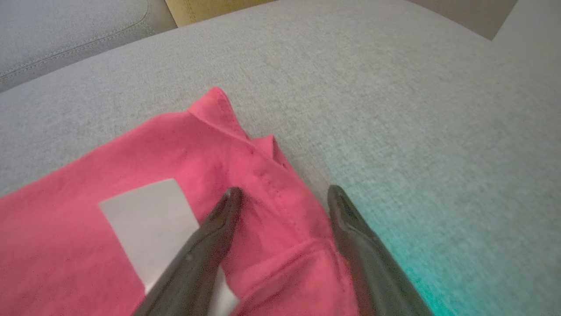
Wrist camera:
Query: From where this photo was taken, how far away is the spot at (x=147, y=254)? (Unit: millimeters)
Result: 82mm
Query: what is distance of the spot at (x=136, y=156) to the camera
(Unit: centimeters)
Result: 10.8cm
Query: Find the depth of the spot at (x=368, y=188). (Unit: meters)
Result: 0.105m
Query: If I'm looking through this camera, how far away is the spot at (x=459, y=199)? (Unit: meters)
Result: 0.101m
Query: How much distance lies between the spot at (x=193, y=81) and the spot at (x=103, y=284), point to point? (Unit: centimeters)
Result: 13.5cm
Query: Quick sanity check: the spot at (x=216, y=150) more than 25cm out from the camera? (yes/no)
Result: no
